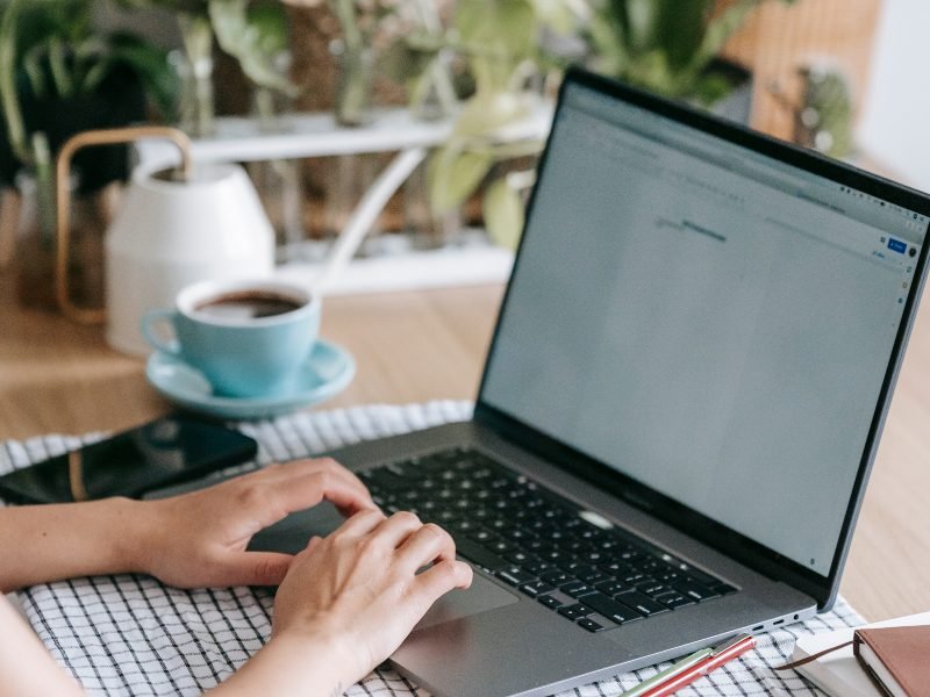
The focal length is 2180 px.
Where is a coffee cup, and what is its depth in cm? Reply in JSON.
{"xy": [240, 333], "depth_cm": 152.9}
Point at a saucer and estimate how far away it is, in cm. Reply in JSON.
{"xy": [303, 393], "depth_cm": 156.6}
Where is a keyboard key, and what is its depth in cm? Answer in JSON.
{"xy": [610, 608], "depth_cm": 127.5}
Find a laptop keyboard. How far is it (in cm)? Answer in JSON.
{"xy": [539, 539], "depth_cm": 134.6}
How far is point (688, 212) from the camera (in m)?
1.38
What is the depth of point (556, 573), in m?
1.31
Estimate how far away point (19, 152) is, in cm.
172.0
